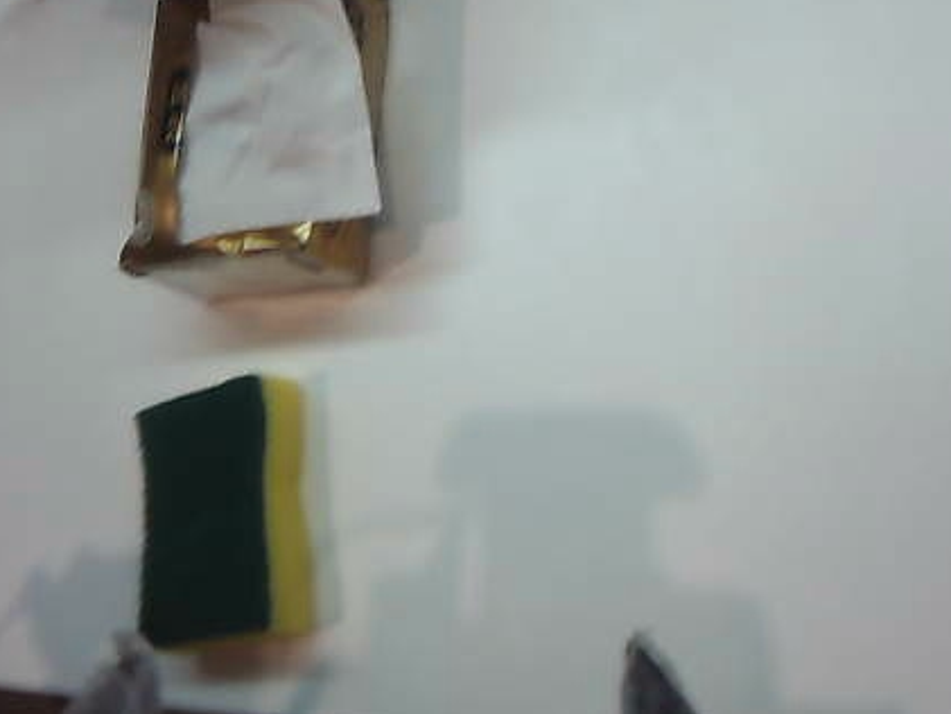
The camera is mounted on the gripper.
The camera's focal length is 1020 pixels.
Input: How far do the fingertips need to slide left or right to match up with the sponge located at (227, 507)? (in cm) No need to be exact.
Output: left by 10cm
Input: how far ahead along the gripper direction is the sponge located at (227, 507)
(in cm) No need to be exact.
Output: about 23cm
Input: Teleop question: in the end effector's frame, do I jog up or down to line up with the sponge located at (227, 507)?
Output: down
